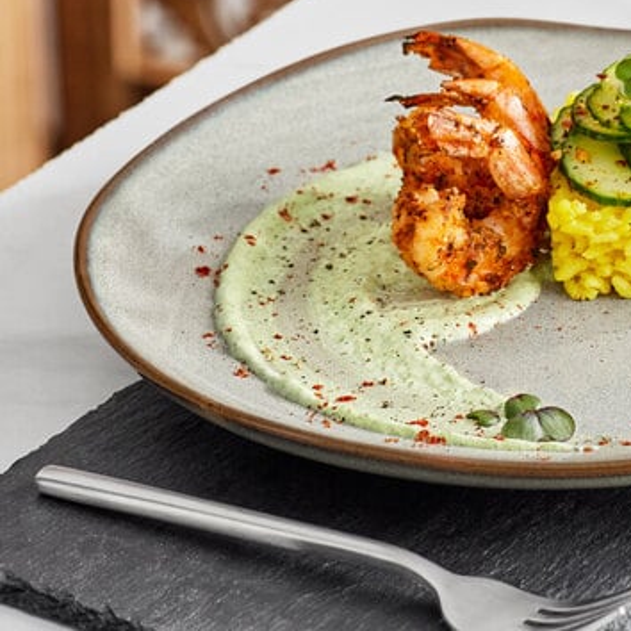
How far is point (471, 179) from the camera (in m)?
1.43
